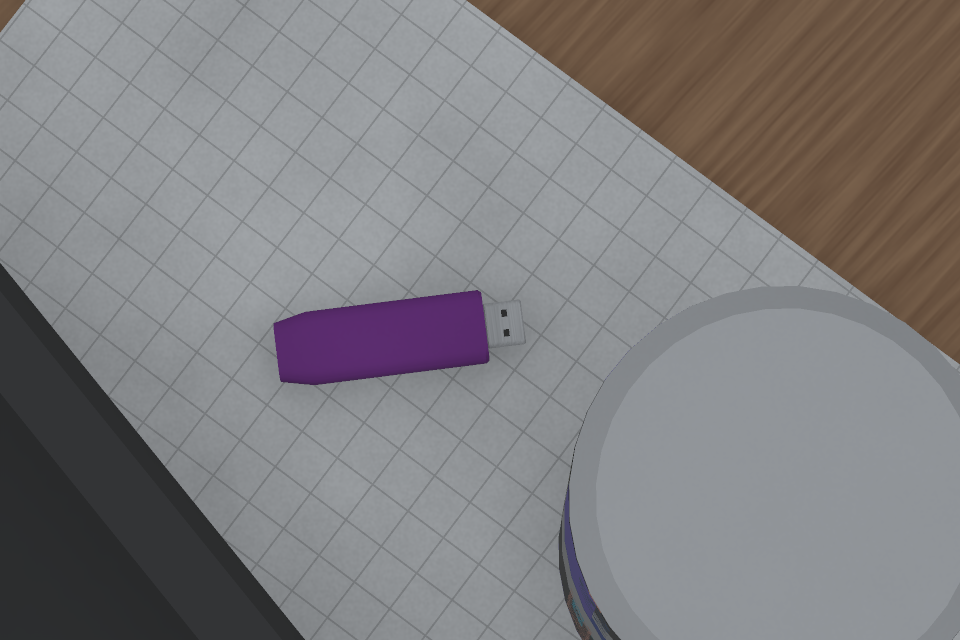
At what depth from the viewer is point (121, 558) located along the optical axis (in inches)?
27.97

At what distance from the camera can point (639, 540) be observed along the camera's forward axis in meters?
0.591

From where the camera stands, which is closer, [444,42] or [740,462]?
[740,462]

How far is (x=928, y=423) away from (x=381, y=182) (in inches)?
6.32

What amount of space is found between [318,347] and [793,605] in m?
0.148

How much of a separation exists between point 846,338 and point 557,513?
0.130 metres

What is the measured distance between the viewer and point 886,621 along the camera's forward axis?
0.589 metres

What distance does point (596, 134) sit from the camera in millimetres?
723

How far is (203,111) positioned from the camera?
72.4 centimetres

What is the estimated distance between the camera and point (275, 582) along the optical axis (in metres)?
0.713

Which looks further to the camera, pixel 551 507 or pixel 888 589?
pixel 551 507

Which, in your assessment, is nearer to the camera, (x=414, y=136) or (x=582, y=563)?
(x=582, y=563)

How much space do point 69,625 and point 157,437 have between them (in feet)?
0.124

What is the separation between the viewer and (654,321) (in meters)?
0.718

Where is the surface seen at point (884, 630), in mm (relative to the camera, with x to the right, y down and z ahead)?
(61, 47, 589)

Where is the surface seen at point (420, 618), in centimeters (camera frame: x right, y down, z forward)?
(-1.1, 5.4, 71.2)

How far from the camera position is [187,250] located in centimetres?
72.1
